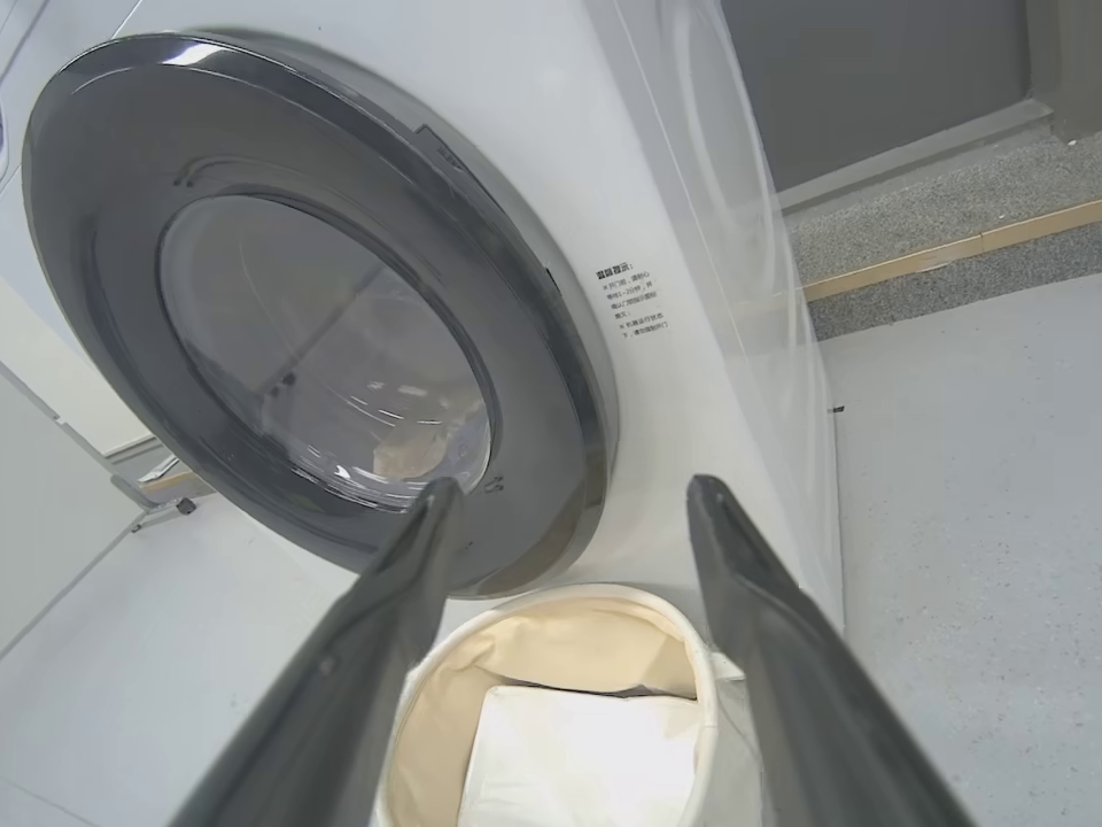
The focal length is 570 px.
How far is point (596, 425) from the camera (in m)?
0.354
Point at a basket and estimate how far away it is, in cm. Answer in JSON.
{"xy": [441, 701], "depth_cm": 54.8}
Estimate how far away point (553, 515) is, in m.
0.420
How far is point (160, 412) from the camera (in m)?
0.524
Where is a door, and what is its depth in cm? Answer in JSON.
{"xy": [96, 287], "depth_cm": 41.2}
